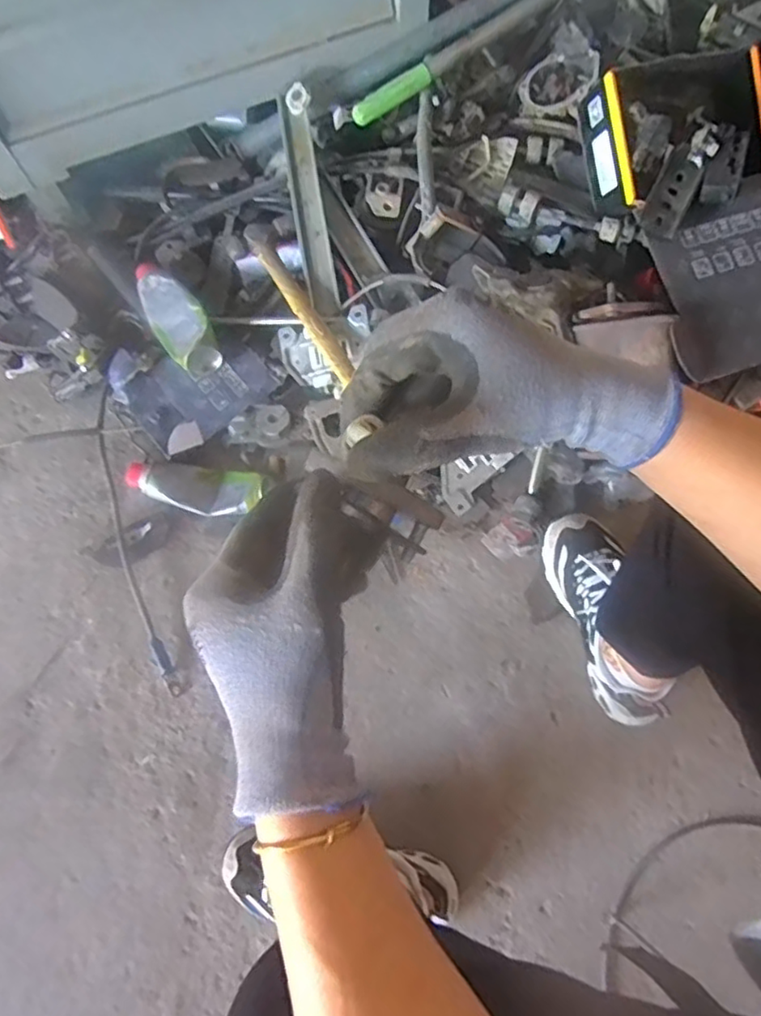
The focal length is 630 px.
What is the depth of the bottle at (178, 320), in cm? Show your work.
Opposite edges: (140, 263), (210, 374)
Physical size ≈ 18.9 cm
Size in pixels = √((210 − 140)² + (374 − 263)²) = 131 px
Depth = focal length × physical size / size in pixels = 630 × 18.9 / 131 = 90.9 cm
